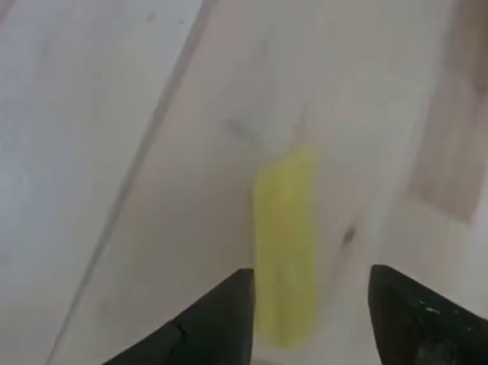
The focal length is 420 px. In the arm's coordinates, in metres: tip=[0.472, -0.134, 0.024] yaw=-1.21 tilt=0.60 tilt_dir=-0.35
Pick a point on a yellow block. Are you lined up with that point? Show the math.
Yellow block: pixel (282, 189)
Spot straight below the gripper: (267, 276)
Error right in the picture ≈ 0.006 m
Error up in the picture ≈ 0.030 m
Picture right, in the arm's axes = (cos(yaw), sin(yaw)) = (cos(-1.21), sin(-1.21)) = (0.353, -0.936)
Picture up, in the arm's axes = (-sin(yaw), cos(yaw)) = (0.936, 0.353)
Move = error right * picture right + error up * picture up = 0.006 * (0.353, -0.936) + 0.030 * (0.936, 0.353) = (0.030, 0.005) m
New position = tip + move = (0.472, -0.134) + (0.030, 0.005) = (0.502, -0.129) m
Length of the move = sqrt(0.030^2 + 0.005^2) = 0.030 m
Lined up (within 0.02 m)? 0.030 >= 0.02, so no
